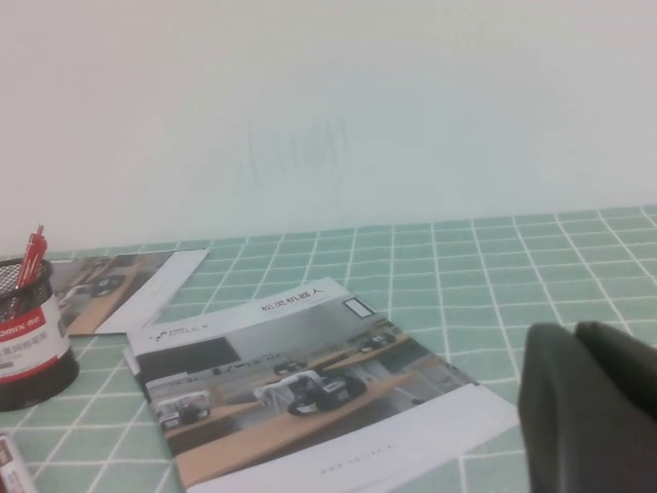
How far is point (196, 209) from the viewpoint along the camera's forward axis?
83.6 centimetres

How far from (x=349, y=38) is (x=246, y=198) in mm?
242

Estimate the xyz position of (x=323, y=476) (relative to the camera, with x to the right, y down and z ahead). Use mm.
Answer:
(2, 138, 385)

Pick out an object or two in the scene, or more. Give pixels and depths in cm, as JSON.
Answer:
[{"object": "pen holder", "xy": [26, 344], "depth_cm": 50.5}]

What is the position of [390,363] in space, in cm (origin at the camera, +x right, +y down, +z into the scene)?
(5.6, 8.8, 49.5)

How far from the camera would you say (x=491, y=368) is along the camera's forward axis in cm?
47.7

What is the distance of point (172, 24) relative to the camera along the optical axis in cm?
74.0

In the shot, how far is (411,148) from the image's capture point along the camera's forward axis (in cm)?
76.6

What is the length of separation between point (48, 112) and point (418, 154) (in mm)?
476

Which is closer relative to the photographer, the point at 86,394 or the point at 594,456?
the point at 594,456

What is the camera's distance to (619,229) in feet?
2.295

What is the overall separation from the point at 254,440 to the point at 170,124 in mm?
492

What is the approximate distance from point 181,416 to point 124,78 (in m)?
0.485

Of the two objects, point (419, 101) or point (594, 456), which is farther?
point (419, 101)

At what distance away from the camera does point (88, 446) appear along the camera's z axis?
1.492ft

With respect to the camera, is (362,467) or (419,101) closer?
(362,467)

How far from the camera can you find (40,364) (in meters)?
0.516

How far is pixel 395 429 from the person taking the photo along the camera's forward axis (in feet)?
1.372
